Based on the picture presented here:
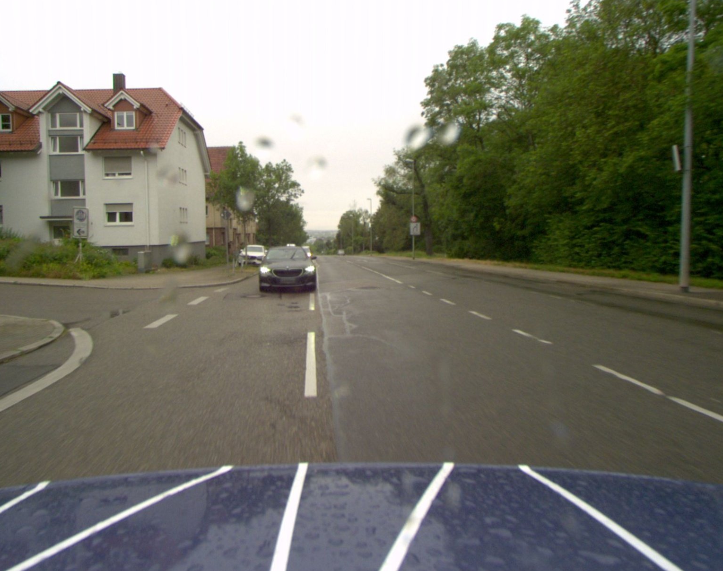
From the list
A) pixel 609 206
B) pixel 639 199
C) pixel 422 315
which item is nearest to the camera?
pixel 422 315

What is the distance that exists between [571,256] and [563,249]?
2.41 meters

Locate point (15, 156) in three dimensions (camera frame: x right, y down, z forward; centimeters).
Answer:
(-1981, -728, 2153)

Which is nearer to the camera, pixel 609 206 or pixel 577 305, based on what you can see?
pixel 577 305

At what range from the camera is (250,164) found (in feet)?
81.6

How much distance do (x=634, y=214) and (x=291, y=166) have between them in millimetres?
28549

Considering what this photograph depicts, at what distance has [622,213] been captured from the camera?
19.9m

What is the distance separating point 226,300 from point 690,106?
46.4 feet

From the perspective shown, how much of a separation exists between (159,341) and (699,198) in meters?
17.2

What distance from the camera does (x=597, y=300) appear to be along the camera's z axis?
1048 centimetres

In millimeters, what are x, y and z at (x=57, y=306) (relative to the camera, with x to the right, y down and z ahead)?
(-8311, 591, 10759)

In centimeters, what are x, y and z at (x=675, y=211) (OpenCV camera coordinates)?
(1107, -277, 1704)

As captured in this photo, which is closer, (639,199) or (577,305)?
(577,305)

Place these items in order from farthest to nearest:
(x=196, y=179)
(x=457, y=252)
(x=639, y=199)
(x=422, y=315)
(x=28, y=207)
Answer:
(x=457, y=252)
(x=196, y=179)
(x=28, y=207)
(x=639, y=199)
(x=422, y=315)

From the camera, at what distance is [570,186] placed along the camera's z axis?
21059 mm

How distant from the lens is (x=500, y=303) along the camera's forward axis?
9.93 meters

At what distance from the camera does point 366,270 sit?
20495mm

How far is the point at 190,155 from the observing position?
29.4 m

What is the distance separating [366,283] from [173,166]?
18225 millimetres

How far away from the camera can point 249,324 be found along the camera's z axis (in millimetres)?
9019

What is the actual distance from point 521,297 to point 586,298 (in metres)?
1.41

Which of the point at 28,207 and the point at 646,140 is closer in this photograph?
the point at 646,140

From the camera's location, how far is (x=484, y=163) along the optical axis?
3450 centimetres
